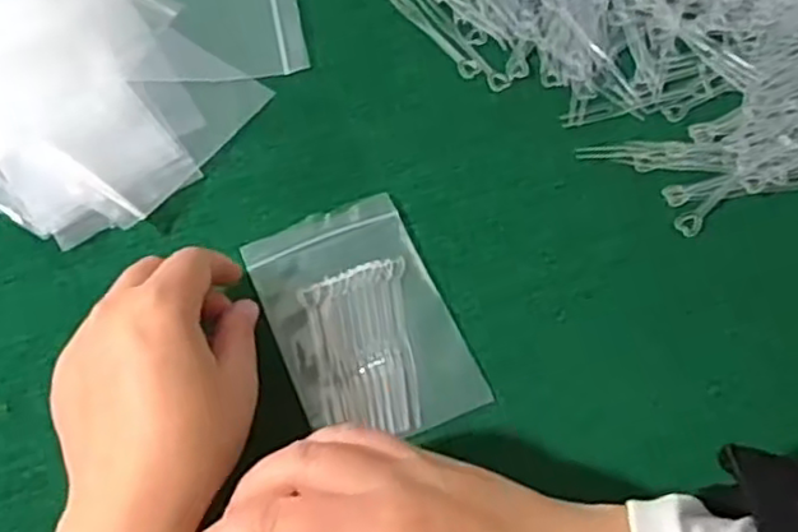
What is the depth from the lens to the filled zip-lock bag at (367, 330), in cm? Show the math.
Edge pixels: (316, 216), (410, 438)
Real size across the view ≈ 11.5 cm
Size in pixels = √((410 − 316)² + (438 − 216)²) = 241 px
Focal length ≈ 800 px
Distance = focal length × real size ÷ size in pixels = 800 × 11.5 ÷ 241 = 38.2 cm
